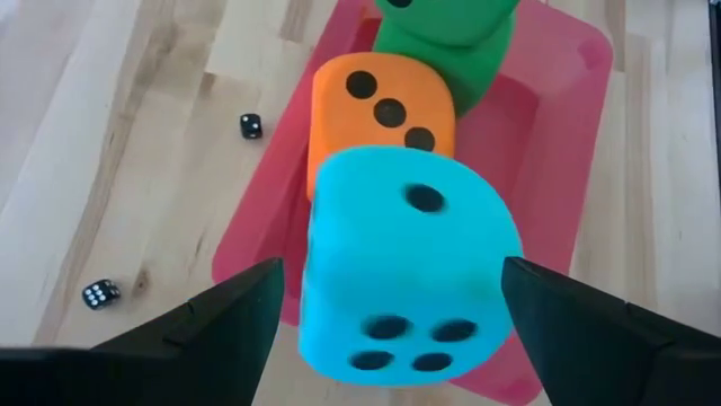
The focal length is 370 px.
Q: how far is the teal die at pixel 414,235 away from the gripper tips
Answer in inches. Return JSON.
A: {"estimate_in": 0.9}
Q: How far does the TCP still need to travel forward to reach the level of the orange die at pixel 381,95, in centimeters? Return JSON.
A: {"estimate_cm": 10.7}
